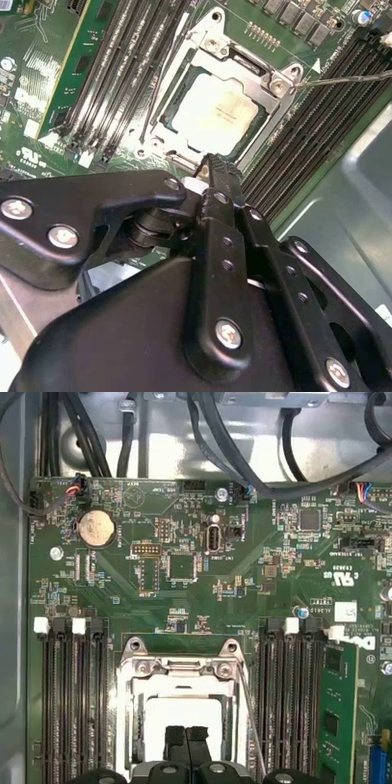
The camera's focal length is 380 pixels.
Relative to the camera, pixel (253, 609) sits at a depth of 225 millimetres.
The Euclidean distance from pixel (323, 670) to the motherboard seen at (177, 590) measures 93 millimetres.
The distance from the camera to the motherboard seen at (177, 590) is 221 millimetres.
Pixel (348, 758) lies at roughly 196 millimetres from the camera.
